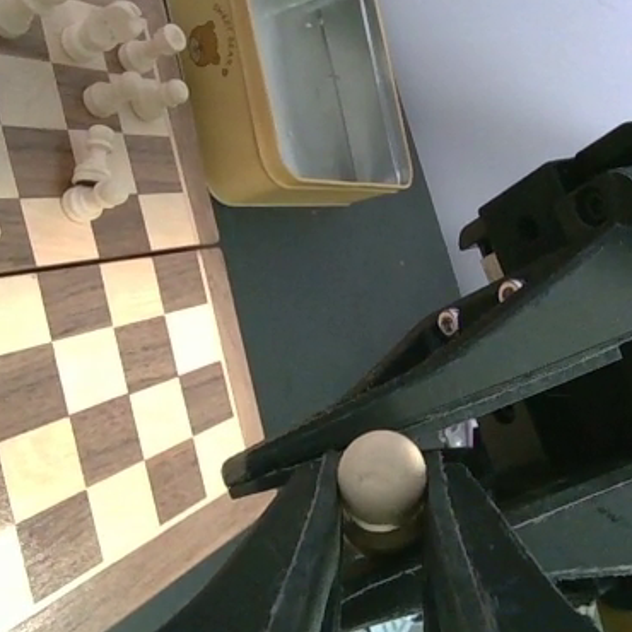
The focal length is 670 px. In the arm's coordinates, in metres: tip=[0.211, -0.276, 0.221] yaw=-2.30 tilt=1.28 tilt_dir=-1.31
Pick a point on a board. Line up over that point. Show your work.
Board: at (67, 429)
Where the gripper would land: (385, 495)
Offset right in the picture ≈ 0.080 m (measured parallel to the ground, though from here the point appears left of the landing spot)
Offset up in the picture ≈ 0.047 m
Picture right, in the arm's axes = (cos(yaw), sin(yaw)) = (cos(-2.30), sin(-2.30)) = (-0.666, -0.746)
Picture up, in the arm's axes = (-sin(yaw), cos(yaw)) = (0.746, -0.666)
Move = offset right * picture right + offset up * picture up = 0.080 * (-0.666, -0.746) + 0.047 * (0.746, -0.666) = (-0.018, -0.091) m
New position = tip + move = (0.211, -0.276) + (-0.018, -0.091) = (0.193, -0.367) m
Distance to move = sqrt((-0.018)^2 + (-0.091)^2) = 0.093 m
Lined up before moving (within 0.02 m)? 0.093 >= 0.02, so no
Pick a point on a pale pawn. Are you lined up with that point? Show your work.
Pale pawn: at (7, 12)
Where the gripper would land: (385, 495)
Offset right in the picture ≈ 0.001 m
Offset up in the picture ≈ 0.193 m
Picture right, in the arm's axes = (cos(yaw), sin(yaw)) = (cos(-2.30), sin(-2.30)) = (-0.666, -0.746)
Picture up, in the arm's axes = (-sin(yaw), cos(yaw)) = (0.746, -0.666)
Move = offset right * picture right + offset up * picture up = 0.001 * (-0.666, -0.746) + 0.193 * (0.746, -0.666) = (0.143, -0.129) m
New position = tip + move = (0.211, -0.276) + (0.143, -0.129) = (0.354, -0.405) m
Distance to move = sqrt(0.143^2 + (-0.129)^2) = 0.193 m
Lined up (within 0.02 m)? 0.193 >= 0.02, so no
